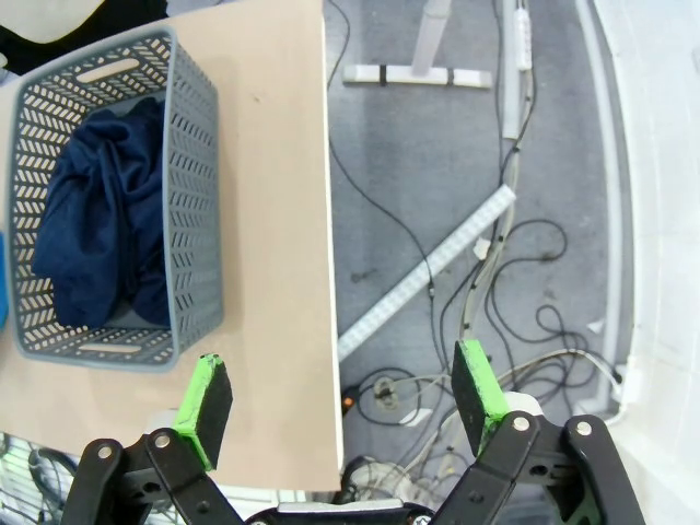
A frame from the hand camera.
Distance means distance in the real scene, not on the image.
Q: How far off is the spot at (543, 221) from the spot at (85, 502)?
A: 138.1 centimeters
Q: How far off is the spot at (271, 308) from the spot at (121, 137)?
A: 25.1 centimeters
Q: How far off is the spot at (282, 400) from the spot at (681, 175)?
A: 116.9 centimeters
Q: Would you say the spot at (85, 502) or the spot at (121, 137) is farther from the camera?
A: the spot at (121, 137)
